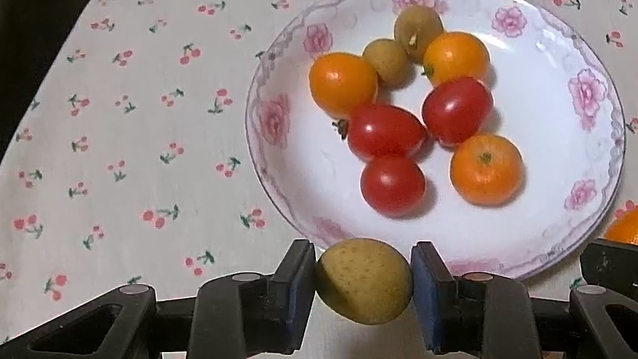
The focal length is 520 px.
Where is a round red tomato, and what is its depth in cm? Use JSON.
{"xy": [456, 109], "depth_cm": 24.3}
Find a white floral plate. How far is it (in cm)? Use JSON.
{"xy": [556, 100], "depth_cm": 27.1}
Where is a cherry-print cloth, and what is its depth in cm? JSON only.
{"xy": [126, 178], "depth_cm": 25.8}
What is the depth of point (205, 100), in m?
0.290
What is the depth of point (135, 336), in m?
0.080
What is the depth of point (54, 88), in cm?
29.1
